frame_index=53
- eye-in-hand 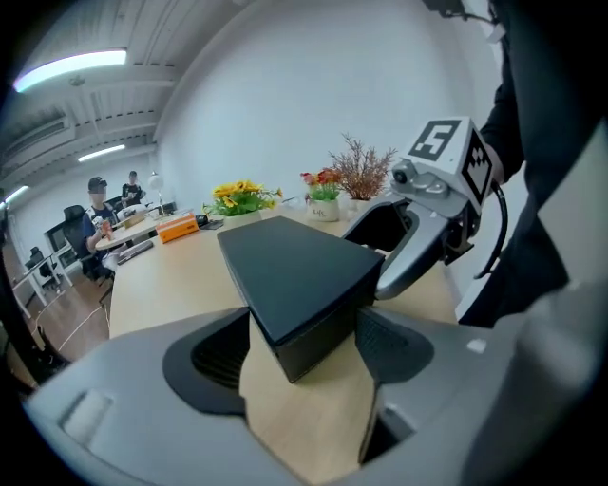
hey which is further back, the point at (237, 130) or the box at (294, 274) point at (237, 130)
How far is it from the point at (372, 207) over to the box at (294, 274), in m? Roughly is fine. 0.14
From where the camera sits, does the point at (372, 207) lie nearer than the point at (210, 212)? Yes.
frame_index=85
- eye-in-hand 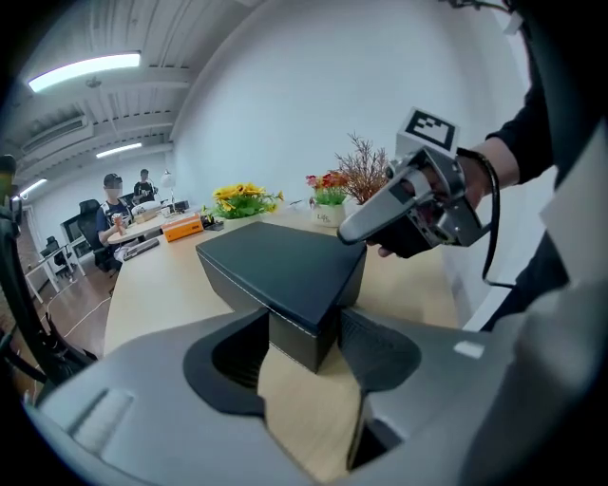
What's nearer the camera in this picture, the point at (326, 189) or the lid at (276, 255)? lid at (276, 255)
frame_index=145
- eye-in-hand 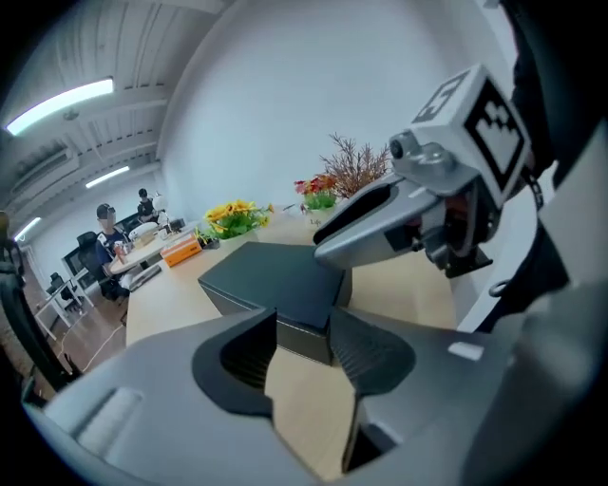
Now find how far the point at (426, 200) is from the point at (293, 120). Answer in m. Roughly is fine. 0.98
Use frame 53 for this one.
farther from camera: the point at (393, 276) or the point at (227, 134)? point at (227, 134)
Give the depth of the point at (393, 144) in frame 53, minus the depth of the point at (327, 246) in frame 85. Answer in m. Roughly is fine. 0.43
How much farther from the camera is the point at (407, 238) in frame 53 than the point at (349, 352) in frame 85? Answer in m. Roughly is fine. 0.04
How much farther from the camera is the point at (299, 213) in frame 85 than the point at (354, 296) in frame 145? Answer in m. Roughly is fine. 0.45
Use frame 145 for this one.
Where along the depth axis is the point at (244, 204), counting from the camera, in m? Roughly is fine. 0.41
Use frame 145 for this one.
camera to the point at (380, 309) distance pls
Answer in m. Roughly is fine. 0.19
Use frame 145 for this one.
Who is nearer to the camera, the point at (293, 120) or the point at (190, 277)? point at (190, 277)
